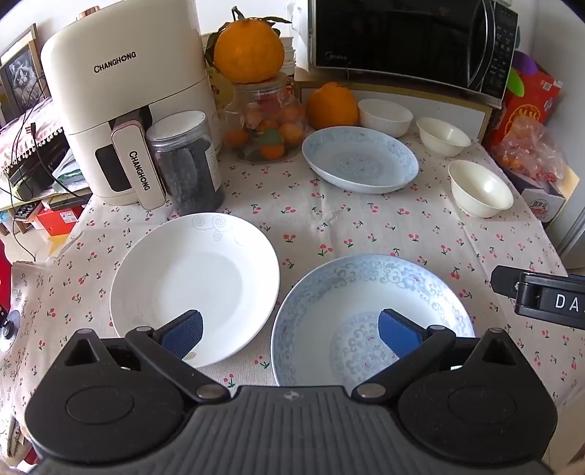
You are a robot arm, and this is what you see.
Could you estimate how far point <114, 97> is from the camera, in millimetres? around 230 mm
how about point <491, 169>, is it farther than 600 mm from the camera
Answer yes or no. no
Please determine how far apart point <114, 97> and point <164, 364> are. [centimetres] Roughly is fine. around 31 cm
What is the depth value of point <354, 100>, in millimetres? around 428 mm
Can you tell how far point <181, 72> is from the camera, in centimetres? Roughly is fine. around 26 cm
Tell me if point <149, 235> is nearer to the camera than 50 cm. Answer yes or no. yes
